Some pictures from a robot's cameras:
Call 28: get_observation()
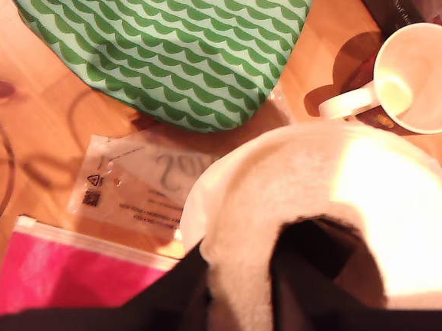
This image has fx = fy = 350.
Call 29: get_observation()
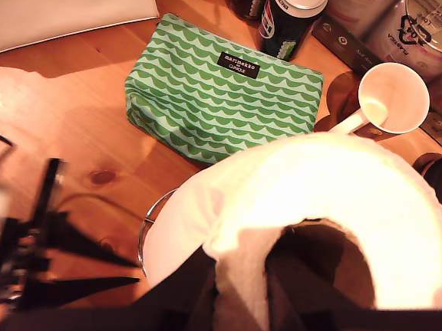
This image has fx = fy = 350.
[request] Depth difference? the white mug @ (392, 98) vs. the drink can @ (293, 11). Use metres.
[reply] approx. 0.068 metres
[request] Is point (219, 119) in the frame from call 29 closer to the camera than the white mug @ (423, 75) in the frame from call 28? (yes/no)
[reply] no
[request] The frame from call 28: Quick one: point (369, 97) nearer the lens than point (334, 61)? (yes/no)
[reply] yes
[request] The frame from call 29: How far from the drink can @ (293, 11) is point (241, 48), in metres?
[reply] approx. 0.094 metres
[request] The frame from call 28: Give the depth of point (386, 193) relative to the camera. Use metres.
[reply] approx. 0.094 metres
